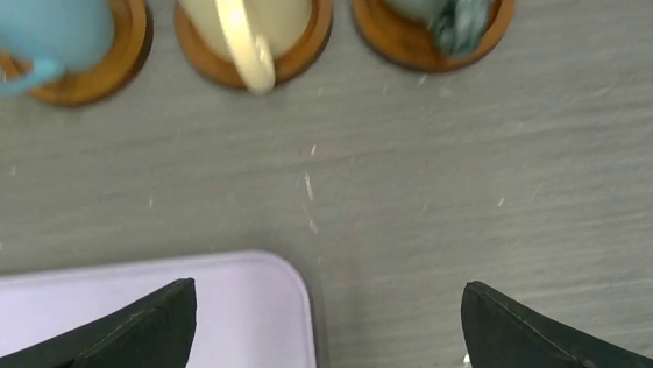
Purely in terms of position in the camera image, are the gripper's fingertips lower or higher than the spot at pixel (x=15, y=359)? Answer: The gripper's fingertips are higher in the camera image.
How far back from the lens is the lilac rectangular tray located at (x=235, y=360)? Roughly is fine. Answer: Relative to the camera, the lilac rectangular tray located at (x=235, y=360) sits at a depth of 280 mm.
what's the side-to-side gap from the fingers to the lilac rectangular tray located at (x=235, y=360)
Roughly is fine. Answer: The lateral move that lines the hand up with the lilac rectangular tray located at (x=235, y=360) is 58 mm left.
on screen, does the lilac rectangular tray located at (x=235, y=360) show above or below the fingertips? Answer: The lilac rectangular tray located at (x=235, y=360) appears below the fingertips in the camera image.
